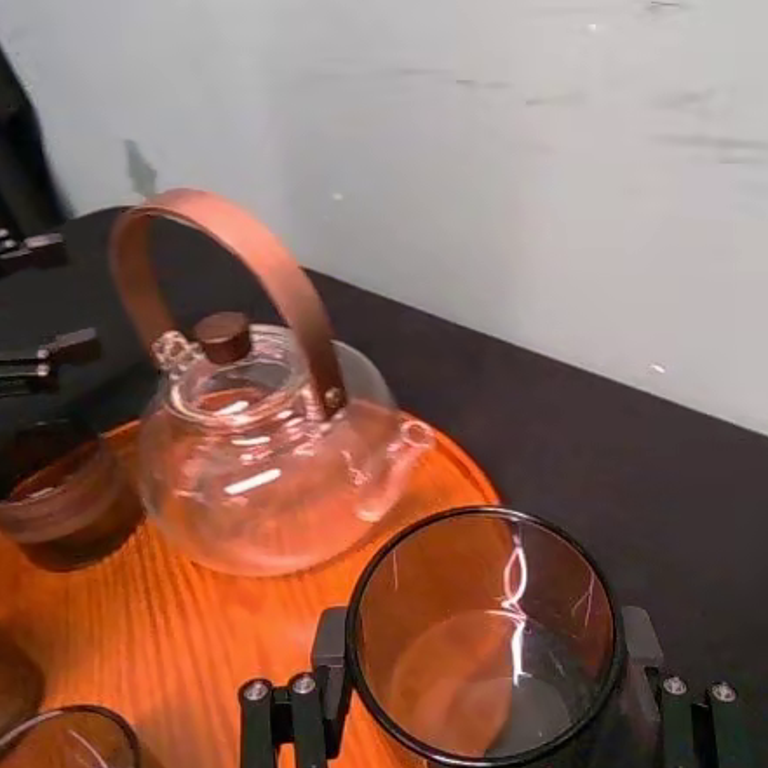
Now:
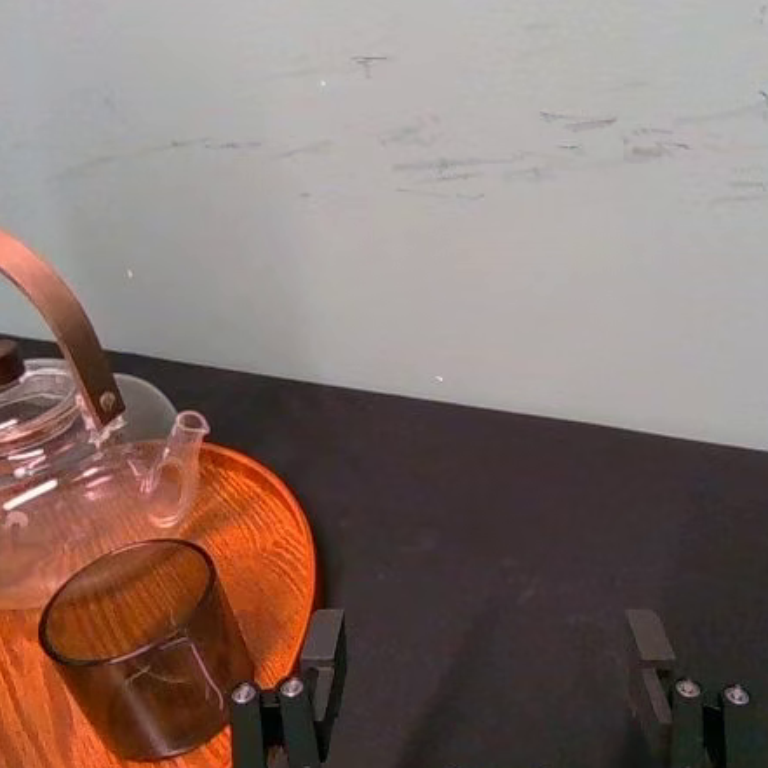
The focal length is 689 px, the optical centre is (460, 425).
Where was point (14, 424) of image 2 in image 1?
[243, 408]
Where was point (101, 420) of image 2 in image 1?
[325, 414]
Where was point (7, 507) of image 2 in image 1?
[232, 491]
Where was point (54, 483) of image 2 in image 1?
[277, 473]
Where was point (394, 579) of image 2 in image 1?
hidden
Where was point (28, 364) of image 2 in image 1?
[253, 333]
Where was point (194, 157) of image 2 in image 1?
[424, 88]
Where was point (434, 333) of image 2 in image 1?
[664, 324]
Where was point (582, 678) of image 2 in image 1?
out of view
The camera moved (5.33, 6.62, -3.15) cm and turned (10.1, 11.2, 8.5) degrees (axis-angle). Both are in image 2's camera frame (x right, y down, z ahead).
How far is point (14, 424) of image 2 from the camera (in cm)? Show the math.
Same point in image 1: (243, 408)
Lens distortion: small
Corrected for the turn = (243, 408) rotated by (-10.1, -11.2, -8.5) degrees = (88, 581)
Disparity in y = 581 - 424 = 157 px
Pixels from centre = 581 - 425 = 156 px
Depth = (focal length * move down - pixels from centre * move ahead) / disparity = (689 * 6.62 - 156 * (-3.15)) / 157 = (4561.18 - (-491.4)) / 157 = 5052.58 / 157 = 32.2 cm
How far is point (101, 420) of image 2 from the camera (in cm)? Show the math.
Same point in image 1: (325, 414)
Lens distortion: small
Corrected for the turn = (325, 414) rotated by (-10.1, -11.2, -8.5) degrees = (184, 572)
Disparity in y = 572 - 420 = 152 px
Pixels from centre = 572 - 425 = 147 px
Depth = (focal length * move down - pixels from centre * move ahead) / disparity = (689 * 6.62 - 147 * (-3.15)) / 152 = (4561.18 - (-463.05)) / 152 = 5024.23 / 152 = 33.1 cm
